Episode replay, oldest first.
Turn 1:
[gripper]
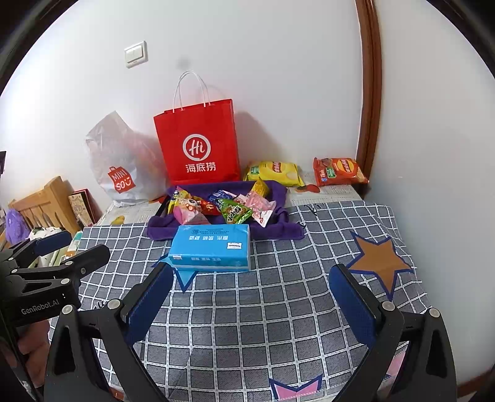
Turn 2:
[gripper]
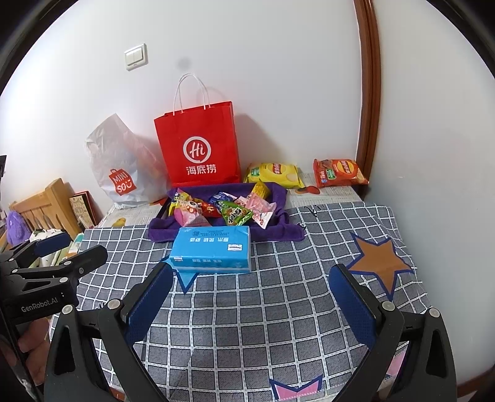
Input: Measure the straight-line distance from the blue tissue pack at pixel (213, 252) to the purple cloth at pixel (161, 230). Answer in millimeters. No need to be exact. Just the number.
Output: 170
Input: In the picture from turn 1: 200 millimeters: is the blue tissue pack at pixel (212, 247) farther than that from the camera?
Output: Yep.
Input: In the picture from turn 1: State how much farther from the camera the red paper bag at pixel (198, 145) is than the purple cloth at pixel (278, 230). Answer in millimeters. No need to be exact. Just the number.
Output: 96
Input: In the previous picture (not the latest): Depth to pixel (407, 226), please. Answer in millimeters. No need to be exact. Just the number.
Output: 433
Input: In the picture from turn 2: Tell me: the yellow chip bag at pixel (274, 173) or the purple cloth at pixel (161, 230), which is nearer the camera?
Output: purple cloth
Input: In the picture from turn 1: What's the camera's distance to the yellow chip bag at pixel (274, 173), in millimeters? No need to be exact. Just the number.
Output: 590
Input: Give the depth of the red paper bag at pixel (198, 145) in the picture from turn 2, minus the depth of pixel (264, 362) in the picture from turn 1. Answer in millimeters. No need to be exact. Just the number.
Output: 287
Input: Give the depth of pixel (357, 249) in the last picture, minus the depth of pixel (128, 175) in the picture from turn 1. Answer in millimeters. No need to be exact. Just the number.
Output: -126
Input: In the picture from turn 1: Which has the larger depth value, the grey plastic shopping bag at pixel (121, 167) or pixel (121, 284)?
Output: grey plastic shopping bag at pixel (121, 167)
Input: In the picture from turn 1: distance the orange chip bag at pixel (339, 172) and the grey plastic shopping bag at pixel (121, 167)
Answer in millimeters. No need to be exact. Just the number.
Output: 706
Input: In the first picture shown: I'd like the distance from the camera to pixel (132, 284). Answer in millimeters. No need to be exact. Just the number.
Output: 334
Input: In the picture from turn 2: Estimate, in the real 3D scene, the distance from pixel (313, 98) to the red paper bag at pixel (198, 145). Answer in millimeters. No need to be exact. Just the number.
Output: 408
